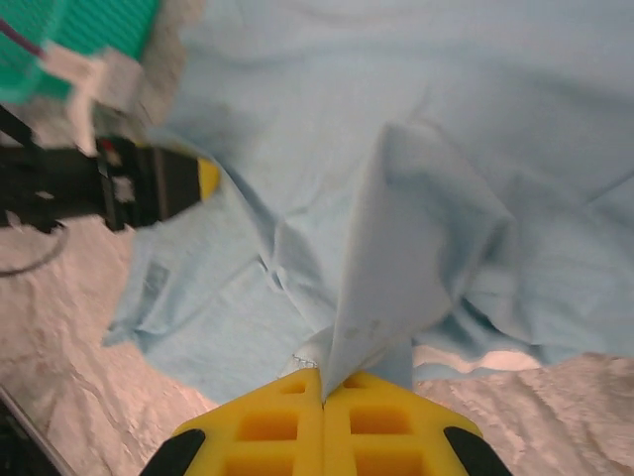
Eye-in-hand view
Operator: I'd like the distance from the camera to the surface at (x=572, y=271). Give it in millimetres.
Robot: Depth: 234 millimetres.
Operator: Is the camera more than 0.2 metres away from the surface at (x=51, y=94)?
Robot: yes
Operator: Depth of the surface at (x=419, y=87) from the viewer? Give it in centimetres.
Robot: It's roughly 29.8 centimetres from the lens.
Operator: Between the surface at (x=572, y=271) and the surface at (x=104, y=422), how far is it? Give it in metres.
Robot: That's roughly 0.431 metres.
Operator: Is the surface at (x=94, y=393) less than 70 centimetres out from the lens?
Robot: yes
